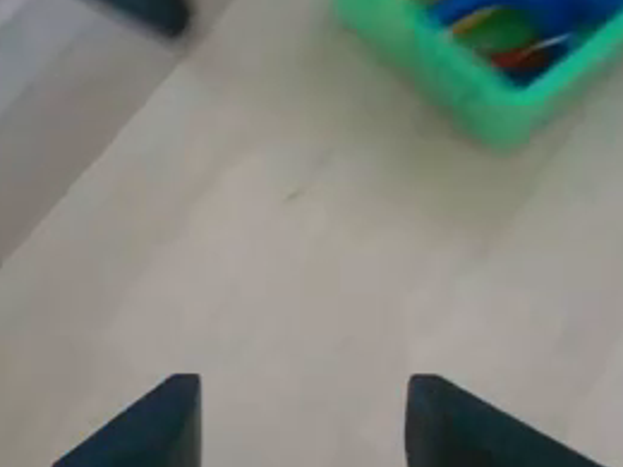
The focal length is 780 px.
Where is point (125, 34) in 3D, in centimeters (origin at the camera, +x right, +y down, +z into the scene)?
(-7.7, -8.2, 32.0)

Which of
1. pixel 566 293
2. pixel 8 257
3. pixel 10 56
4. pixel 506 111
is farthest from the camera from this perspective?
pixel 10 56

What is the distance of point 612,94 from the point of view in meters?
0.285

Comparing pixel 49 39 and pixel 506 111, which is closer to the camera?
pixel 506 111

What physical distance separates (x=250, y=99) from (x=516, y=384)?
142 millimetres

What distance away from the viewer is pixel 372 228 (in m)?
0.273

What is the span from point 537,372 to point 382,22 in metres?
0.123

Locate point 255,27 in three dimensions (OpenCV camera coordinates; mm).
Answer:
(-23, -82, 314)

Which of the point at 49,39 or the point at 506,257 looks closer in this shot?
the point at 506,257

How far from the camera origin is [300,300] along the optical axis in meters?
0.264

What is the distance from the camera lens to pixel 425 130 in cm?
28.7

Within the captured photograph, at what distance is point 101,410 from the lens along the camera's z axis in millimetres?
255

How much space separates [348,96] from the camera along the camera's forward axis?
0.296 m

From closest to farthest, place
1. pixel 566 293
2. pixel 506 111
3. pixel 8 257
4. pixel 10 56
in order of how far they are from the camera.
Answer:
pixel 506 111 < pixel 566 293 < pixel 8 257 < pixel 10 56

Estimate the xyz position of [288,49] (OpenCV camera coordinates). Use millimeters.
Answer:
(-10, -72, 308)

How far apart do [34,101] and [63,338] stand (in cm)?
10.5

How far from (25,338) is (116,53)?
0.405 ft

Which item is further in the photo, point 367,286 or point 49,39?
point 49,39

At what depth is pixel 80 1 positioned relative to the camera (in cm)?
33.0

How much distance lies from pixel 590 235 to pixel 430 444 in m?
0.187

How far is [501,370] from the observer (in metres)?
0.249

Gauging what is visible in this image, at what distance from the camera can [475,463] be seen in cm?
8.2

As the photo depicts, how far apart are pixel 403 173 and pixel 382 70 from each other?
1.76 inches
